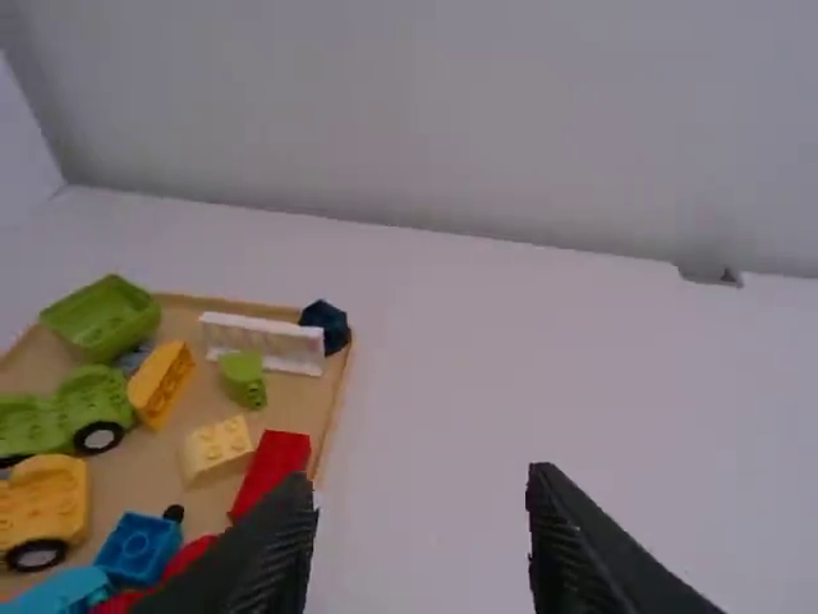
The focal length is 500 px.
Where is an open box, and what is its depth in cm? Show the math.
Pixel: (104, 316)
Endpoints: (83, 288), (124, 353)
Size in pixels = sqrt((124 - 83)^2 + (353 - 288)^2) = 77 px
True size: about 6.2 cm
Depth = focal length * true size / size in pixels = 500 * 6.2 / 77 = 40.3 cm
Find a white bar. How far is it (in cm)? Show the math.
Pixel: (262, 343)
Endpoints: (203, 334), (323, 353)
Size in pixels = sqrt((323 - 203)^2 + (353 - 334)^2) = 121 px
True size: about 9.6 cm
Depth = focal length * true size / size in pixels = 500 * 9.6 / 121 = 39.7 cm
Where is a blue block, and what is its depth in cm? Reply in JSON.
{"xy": [138, 551], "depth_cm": 27.5}
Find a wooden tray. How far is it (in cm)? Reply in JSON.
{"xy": [335, 385], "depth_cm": 39.9}
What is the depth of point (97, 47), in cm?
50.7
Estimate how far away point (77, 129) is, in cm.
57.3
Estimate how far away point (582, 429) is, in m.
0.39
